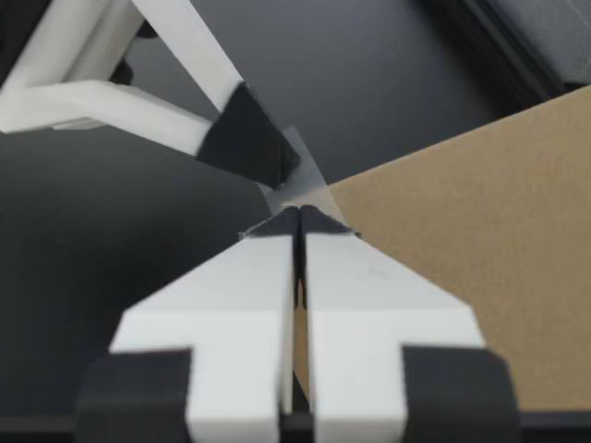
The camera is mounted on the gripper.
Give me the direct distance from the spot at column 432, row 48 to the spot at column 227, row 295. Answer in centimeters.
A string stretched from the spot at column 432, row 48 to the spot at column 227, row 295 would measure 32.9 centimetres.
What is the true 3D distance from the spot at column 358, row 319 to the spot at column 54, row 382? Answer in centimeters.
The segment joining the spot at column 358, row 319 and the spot at column 54, row 382 has a length of 23.4 centimetres.
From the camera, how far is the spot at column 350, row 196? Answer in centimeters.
The photo places the spot at column 350, row 196 at a depth of 17.3 centimetres.
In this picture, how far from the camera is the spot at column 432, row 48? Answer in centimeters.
Judging by eye, the spot at column 432, row 48 is 36.5 centimetres from the camera.
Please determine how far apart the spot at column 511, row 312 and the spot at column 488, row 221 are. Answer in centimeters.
From the spot at column 511, row 312 to the spot at column 488, row 221 it is 2.6 centimetres.
